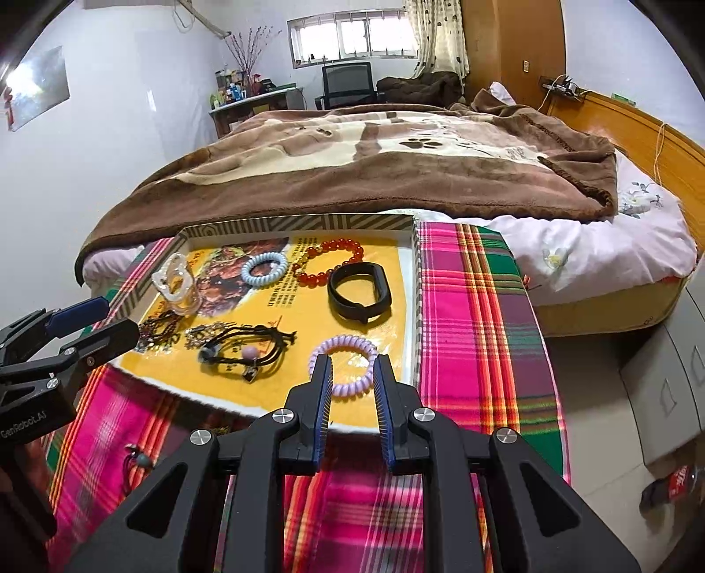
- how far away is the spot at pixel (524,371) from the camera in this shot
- Roughly 17.8 centimetres.
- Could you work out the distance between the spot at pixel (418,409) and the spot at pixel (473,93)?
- Roughly 242.8 centimetres.
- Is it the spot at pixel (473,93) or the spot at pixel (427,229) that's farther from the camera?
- The spot at pixel (473,93).
